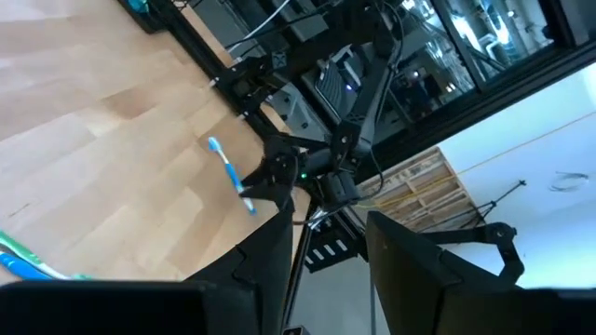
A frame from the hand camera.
How much farther pixel [458, 214] is than pixel [566, 170] from the camera: 0.8 metres.
Given pixel [459, 83] and pixel [20, 119], the farther one from the lens is pixel [459, 83].
Of pixel [474, 188] and pixel [2, 77], the more remote from the camera is pixel [474, 188].
Along the camera's viewing axis, pixel [471, 48] is 3.1 metres out.
Pixel [474, 188] and pixel [458, 214] sit about 0.5 metres from each other.
